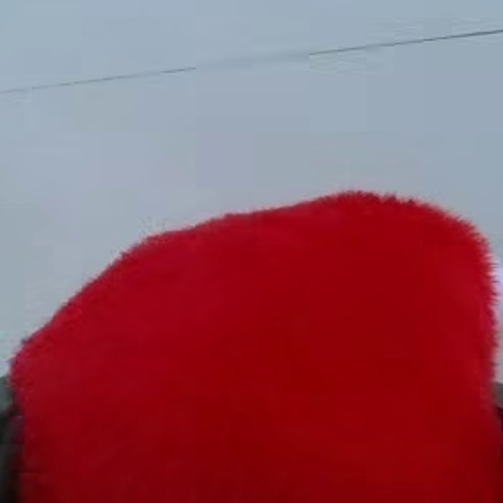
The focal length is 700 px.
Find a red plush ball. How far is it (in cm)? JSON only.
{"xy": [263, 477], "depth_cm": 6.4}
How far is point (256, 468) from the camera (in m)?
0.06
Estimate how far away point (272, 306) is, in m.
0.07
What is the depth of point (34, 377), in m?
0.08
